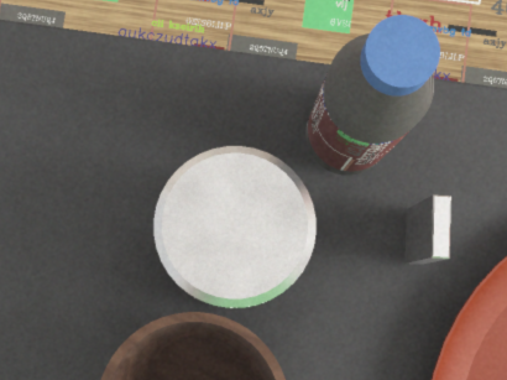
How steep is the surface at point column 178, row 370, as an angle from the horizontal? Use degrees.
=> 0 deg
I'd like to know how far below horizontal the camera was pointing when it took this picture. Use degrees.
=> 82 deg
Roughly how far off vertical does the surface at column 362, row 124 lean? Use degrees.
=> 20 deg
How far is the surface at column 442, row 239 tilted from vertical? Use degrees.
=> 89 deg
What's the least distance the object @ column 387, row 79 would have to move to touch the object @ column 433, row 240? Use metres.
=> 0.032 m
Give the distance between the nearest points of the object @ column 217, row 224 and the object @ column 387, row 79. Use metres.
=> 0.032 m
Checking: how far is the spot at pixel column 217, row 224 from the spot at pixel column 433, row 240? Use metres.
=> 0.119 m
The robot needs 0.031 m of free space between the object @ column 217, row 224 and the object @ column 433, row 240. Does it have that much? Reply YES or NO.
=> YES
